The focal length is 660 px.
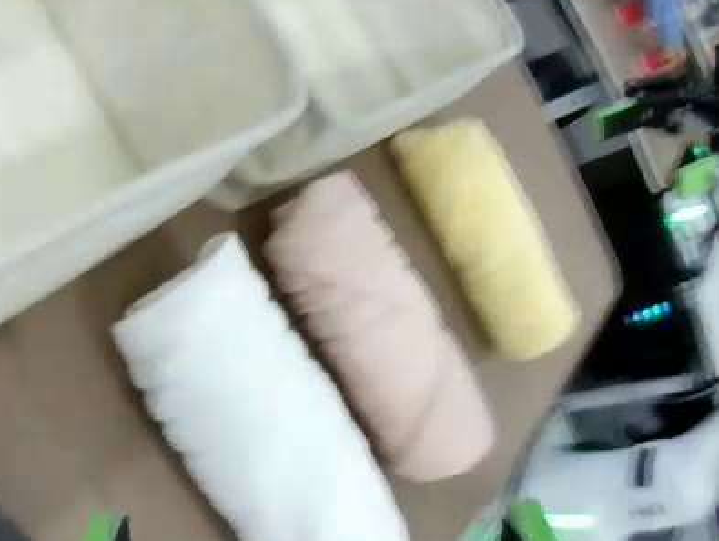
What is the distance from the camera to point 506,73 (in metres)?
0.808

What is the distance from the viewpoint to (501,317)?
554 mm

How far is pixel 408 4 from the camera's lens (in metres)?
0.561

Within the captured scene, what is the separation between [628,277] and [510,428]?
51.70 inches

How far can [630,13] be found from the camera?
78.29 inches

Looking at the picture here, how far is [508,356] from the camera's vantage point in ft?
1.876

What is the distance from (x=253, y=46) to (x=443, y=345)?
226 millimetres

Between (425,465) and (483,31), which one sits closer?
(425,465)

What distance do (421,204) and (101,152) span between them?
0.931 feet

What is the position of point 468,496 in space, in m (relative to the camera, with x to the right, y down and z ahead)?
(0.093, 0.186, 0.524)

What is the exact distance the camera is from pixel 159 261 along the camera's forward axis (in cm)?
37.9

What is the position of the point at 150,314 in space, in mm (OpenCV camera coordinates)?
(-100, 20, 305)

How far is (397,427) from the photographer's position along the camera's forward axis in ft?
1.390

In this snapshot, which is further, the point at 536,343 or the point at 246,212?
the point at 536,343

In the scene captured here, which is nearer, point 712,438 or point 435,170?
point 435,170

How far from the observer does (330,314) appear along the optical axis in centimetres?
41.5

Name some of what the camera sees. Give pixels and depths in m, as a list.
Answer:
- white towel [270,438]: 0.318 m

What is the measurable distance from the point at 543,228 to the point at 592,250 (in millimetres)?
145
